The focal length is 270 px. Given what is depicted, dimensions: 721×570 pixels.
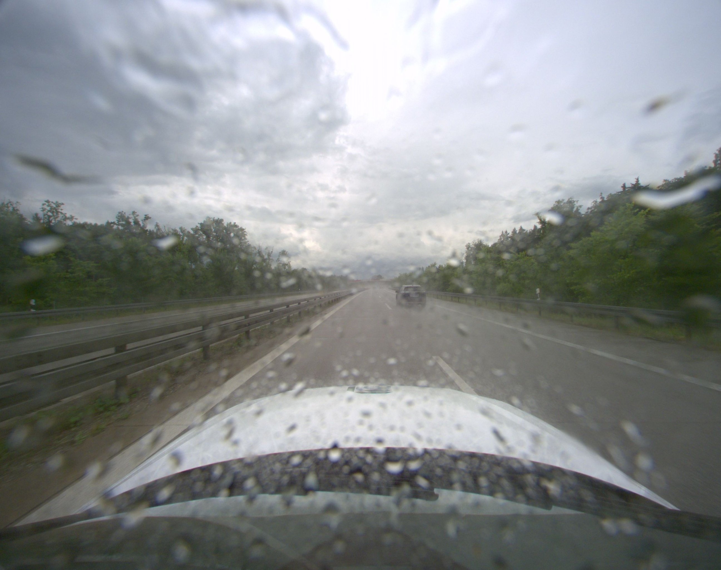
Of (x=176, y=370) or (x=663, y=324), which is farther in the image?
(x=663, y=324)

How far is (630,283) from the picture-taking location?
1140 cm

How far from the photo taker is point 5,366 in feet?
8.43

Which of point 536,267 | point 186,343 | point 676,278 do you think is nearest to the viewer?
point 186,343

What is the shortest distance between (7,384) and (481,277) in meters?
29.3

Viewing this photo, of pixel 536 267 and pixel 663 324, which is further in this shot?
pixel 536 267

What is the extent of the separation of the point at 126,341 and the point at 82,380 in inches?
31.2

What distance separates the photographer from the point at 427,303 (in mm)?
16534

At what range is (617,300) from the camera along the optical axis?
41.1ft

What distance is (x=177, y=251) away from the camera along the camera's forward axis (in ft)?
92.6

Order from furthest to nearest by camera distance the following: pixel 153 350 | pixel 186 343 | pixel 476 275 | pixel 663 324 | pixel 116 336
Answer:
pixel 476 275 > pixel 663 324 > pixel 186 343 > pixel 153 350 > pixel 116 336

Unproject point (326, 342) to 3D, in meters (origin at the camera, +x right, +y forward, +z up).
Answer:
(-1.02, 7.13, -1.55)

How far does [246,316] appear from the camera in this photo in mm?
7306

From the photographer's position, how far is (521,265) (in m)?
20.2

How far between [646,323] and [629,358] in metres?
6.14

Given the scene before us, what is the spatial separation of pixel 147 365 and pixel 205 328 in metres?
1.89

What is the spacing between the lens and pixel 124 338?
3820 mm

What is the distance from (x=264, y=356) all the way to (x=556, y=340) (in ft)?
24.4

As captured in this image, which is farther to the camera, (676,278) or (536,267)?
(536,267)

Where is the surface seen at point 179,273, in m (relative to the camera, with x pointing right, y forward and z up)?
(-19.11, 27.73, 1.03)

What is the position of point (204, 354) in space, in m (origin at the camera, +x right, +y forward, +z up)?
(-3.82, 6.40, -1.66)

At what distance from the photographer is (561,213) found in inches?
2007

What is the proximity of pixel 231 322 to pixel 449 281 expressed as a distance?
35.2 meters
